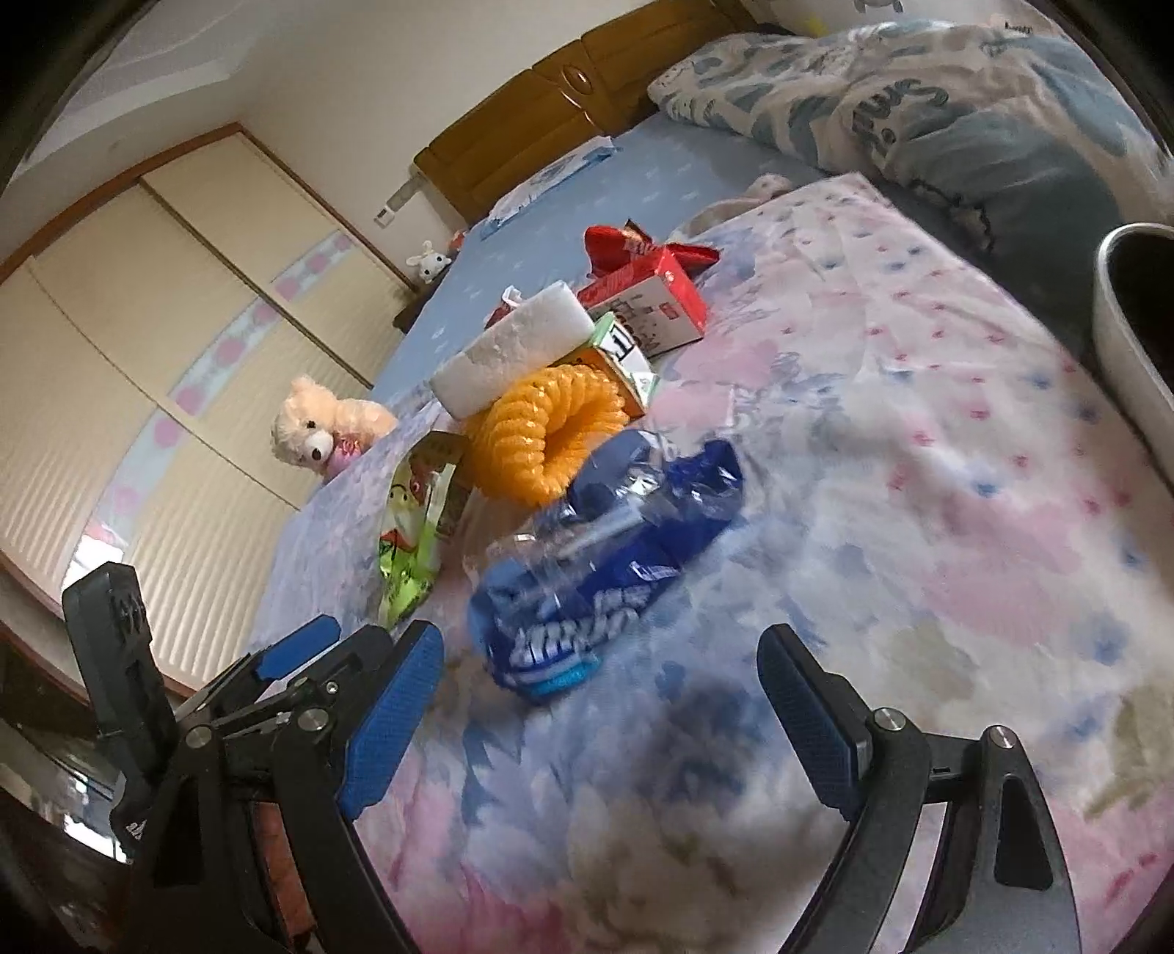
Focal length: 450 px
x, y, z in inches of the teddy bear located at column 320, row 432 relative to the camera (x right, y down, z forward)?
(-15.0, -3.8, 21.1)
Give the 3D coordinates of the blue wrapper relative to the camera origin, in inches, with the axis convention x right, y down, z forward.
(-0.4, 1.0, 5.0)
